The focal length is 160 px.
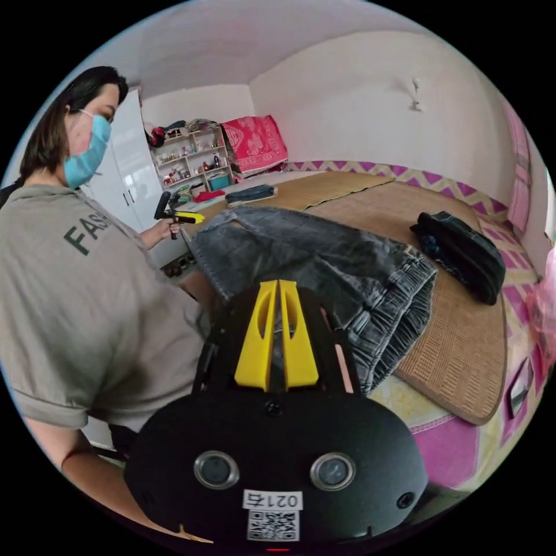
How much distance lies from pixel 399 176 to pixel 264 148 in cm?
243.3

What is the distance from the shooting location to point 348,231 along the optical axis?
60.5 centimetres

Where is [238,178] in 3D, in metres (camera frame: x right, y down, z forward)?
(-0.817, -2.018, 2.754)

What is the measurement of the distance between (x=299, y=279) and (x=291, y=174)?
8.621 ft

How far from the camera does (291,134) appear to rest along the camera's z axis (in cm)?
236.5

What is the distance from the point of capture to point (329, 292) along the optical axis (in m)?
0.397

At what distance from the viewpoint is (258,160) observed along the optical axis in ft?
8.544

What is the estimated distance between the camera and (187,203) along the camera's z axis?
2288 millimetres

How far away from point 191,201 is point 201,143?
1261 mm

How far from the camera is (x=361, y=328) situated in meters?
0.310

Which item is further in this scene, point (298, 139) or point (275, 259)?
point (298, 139)

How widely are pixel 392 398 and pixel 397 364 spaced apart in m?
0.080

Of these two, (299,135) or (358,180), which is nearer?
(358,180)

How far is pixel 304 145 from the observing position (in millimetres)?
2322

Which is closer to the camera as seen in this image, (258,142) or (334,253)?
(334,253)

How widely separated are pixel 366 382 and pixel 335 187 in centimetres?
147.8

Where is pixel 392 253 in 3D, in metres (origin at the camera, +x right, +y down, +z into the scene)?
(0.350, -0.093, 0.447)

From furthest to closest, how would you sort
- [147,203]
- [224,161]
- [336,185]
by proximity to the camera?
[224,161] > [147,203] > [336,185]

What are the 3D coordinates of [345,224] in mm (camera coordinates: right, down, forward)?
(290, -266, 685)

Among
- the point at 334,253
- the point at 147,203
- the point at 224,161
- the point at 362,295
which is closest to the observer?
the point at 362,295

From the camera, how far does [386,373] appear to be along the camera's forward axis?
247mm

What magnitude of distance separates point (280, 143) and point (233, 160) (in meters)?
0.991

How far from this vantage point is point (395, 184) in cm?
133.9
